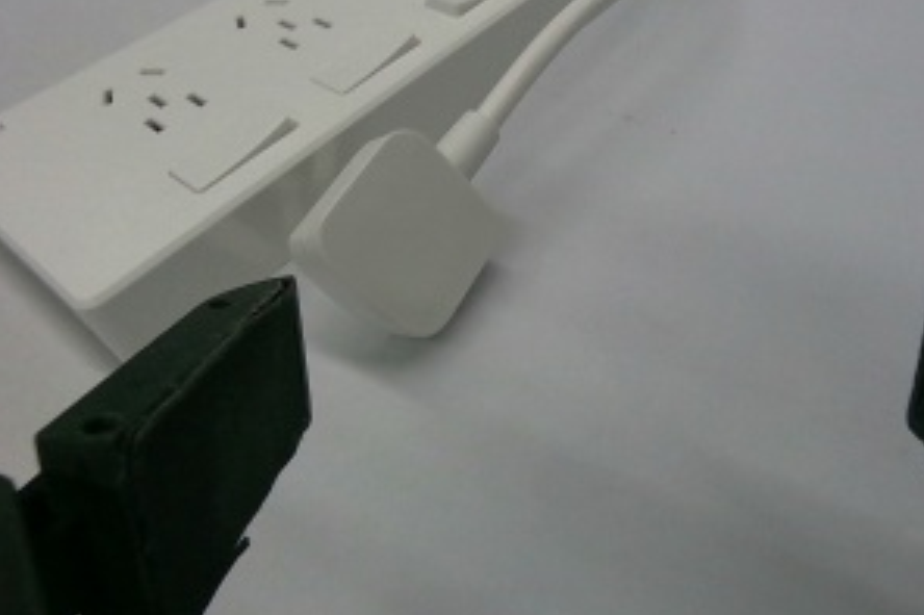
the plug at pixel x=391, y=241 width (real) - 1.4 inches
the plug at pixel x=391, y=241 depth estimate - 5.4 inches
